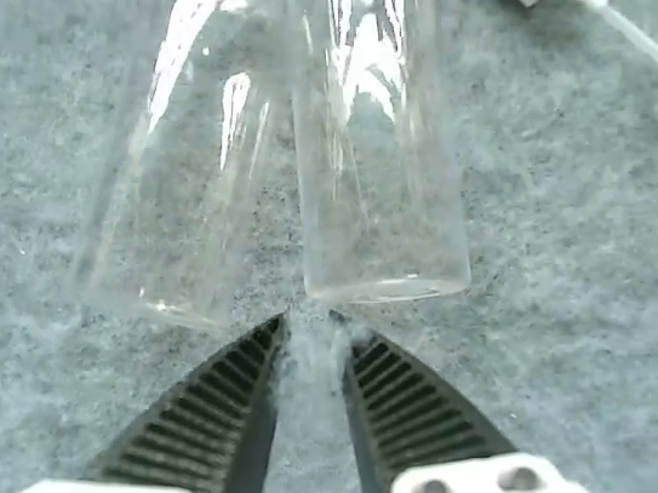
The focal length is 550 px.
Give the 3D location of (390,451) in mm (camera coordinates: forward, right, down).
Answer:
(88, 10, 33)

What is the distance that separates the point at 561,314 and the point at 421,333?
38mm

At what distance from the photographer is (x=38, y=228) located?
0.170 m

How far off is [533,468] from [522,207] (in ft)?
0.304

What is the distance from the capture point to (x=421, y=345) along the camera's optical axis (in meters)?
0.154

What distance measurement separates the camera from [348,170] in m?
0.162

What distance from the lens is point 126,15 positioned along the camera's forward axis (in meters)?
0.176

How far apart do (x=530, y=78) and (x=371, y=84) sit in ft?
0.152

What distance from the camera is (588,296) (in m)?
0.151

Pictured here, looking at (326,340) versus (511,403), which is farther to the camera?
(511,403)

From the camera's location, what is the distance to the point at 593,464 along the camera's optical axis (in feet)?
0.475

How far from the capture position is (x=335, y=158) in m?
0.163

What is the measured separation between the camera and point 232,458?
8.7 cm

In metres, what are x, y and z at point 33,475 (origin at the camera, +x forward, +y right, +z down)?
(0.160, -0.086, 0.067)

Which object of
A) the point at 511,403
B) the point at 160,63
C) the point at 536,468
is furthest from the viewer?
the point at 160,63

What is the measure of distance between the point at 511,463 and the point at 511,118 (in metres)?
0.109

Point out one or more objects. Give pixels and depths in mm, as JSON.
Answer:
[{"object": "bottles", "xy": [165, 183], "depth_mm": 168}]

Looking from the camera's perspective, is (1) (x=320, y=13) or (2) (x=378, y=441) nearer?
(2) (x=378, y=441)
